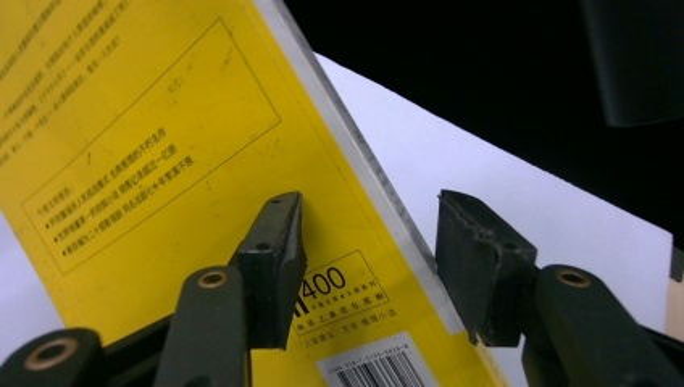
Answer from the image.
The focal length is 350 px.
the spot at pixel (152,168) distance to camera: 13 cm
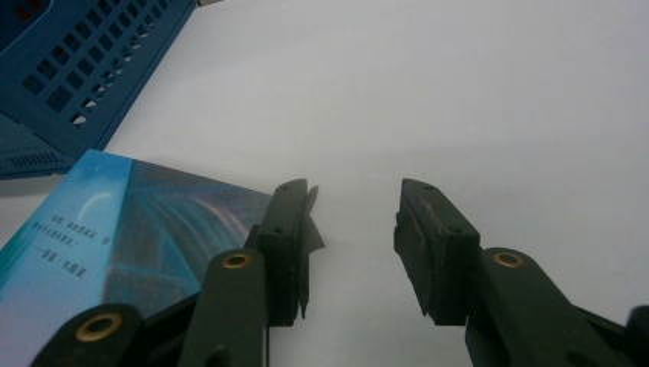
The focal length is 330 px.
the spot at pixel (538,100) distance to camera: 18 cm
